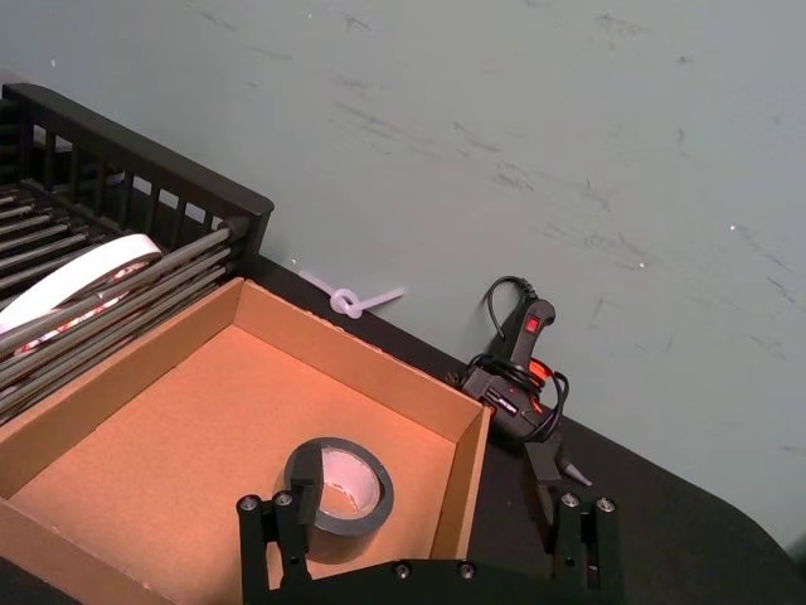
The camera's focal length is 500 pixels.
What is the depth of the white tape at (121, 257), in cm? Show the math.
Physical size ≈ 1.5 cm
Edge pixels: (66, 264), (81, 294)
Size in the image = √((81 − 66)² + (294 − 264)²) = 34 px
Depth = focal length × physical size / size in the image = 500 × 1.5 / 34 = 22.1 cm
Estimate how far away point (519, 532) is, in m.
0.312
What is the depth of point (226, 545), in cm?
23.3
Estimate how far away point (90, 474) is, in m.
0.236
